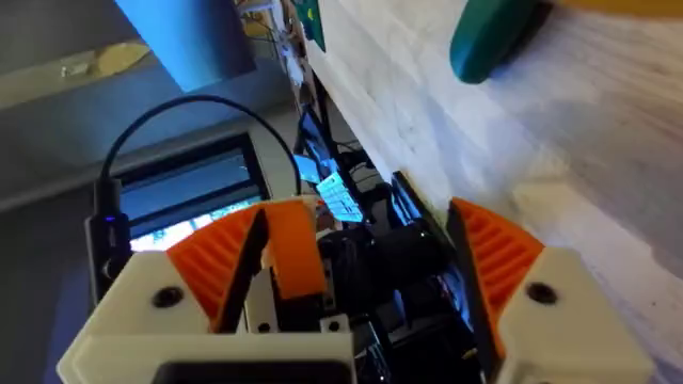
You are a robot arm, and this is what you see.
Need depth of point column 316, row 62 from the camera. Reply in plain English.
70.8 cm from the camera.
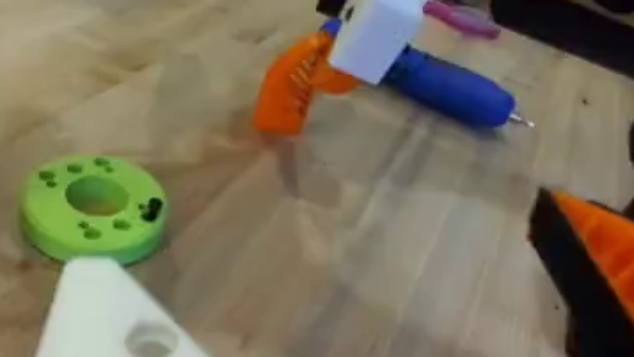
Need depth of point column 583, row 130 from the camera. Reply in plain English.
73.3 cm from the camera.
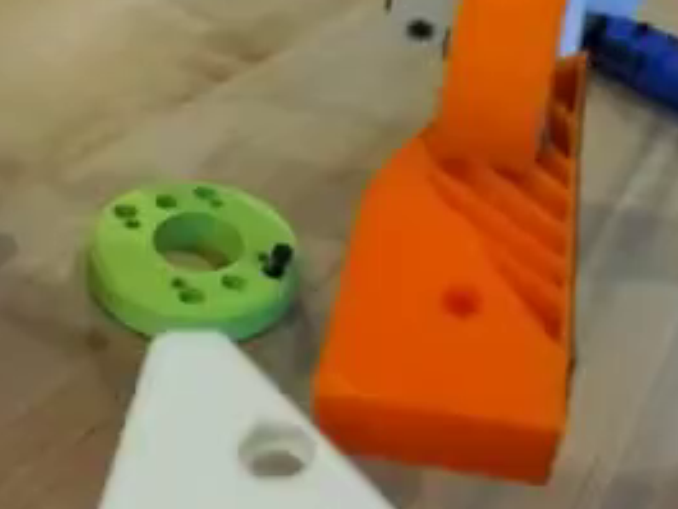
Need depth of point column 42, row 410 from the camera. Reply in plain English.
34.2 cm from the camera.
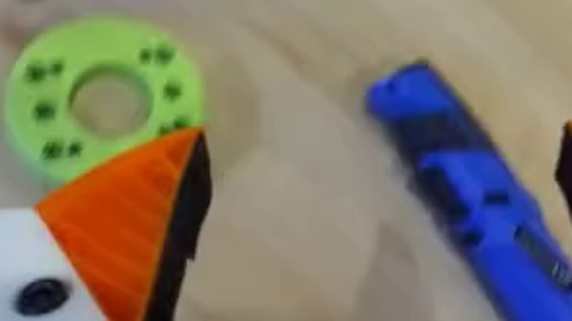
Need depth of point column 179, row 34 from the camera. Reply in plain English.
38.2 cm from the camera.
